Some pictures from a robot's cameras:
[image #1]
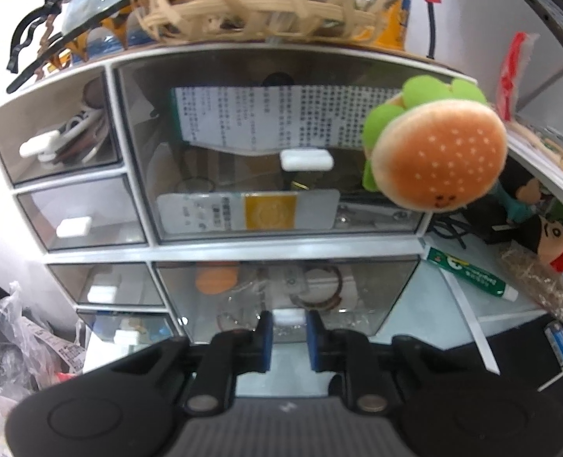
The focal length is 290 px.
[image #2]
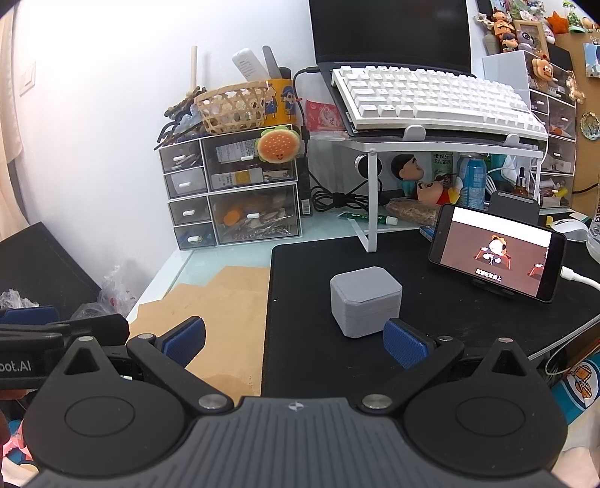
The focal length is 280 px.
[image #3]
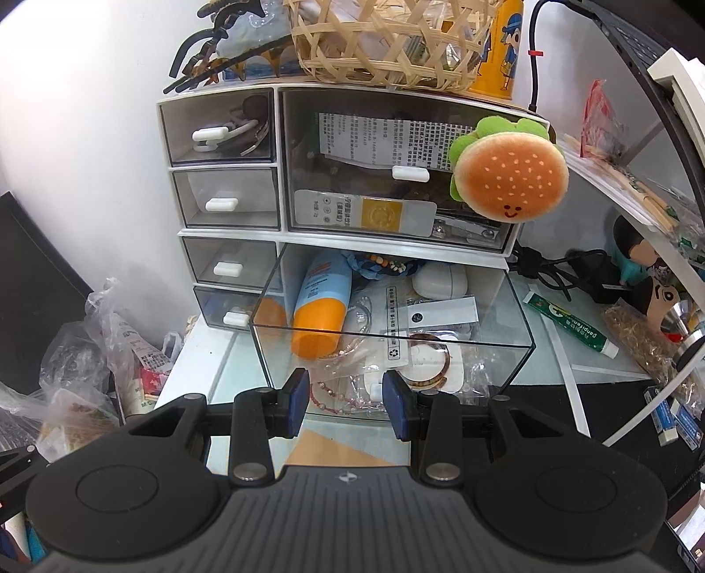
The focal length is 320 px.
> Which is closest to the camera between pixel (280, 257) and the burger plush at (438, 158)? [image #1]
The burger plush at (438, 158) is nearer the lens.
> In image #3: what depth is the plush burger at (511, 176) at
Depth: 127mm.
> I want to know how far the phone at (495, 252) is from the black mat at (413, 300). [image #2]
They're about 109mm apart.
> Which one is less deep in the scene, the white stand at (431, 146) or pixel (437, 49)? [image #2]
That would be the white stand at (431, 146).
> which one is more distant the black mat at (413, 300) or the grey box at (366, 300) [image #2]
My answer is the black mat.
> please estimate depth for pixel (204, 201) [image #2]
The depth is 427mm.
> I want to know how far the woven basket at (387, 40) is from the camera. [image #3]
It's roughly 100mm from the lens.
